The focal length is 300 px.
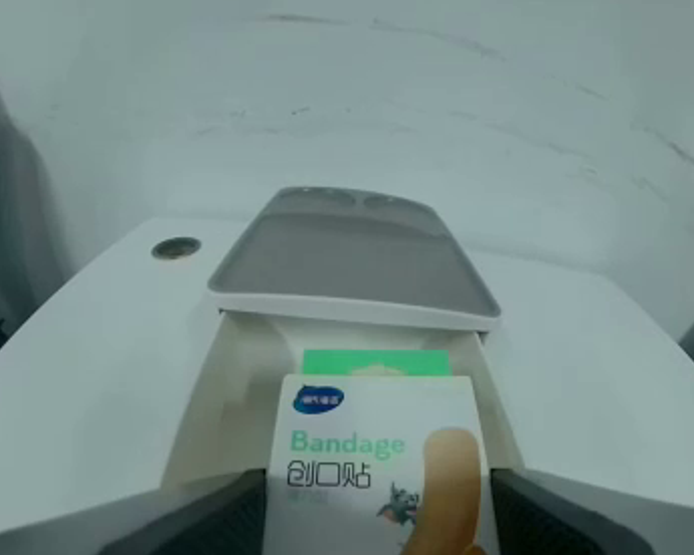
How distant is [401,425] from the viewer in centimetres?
8.6

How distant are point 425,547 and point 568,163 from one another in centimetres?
57.4

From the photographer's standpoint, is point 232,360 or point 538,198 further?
point 538,198

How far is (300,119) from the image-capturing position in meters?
0.428

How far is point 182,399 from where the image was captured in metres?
0.204

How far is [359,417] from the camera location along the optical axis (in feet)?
0.291

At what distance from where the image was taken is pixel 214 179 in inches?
18.57

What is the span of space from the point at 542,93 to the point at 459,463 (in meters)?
0.527

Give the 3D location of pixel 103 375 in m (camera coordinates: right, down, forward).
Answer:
(-0.206, 0.073, 0.214)

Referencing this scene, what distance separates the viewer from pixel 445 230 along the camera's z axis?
0.316 metres

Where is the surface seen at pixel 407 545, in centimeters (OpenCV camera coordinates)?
(1.5, 7.2, 6.1)

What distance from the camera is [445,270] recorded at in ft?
0.756

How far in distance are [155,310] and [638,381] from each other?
0.543 metres

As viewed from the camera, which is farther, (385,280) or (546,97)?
(546,97)

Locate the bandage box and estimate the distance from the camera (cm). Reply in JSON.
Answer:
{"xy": [375, 523], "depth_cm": 6.6}

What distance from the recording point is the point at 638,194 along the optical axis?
433 millimetres

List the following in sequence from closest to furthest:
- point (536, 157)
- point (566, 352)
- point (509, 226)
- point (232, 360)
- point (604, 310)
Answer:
point (232, 360) → point (566, 352) → point (604, 310) → point (536, 157) → point (509, 226)

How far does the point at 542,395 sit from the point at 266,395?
238mm
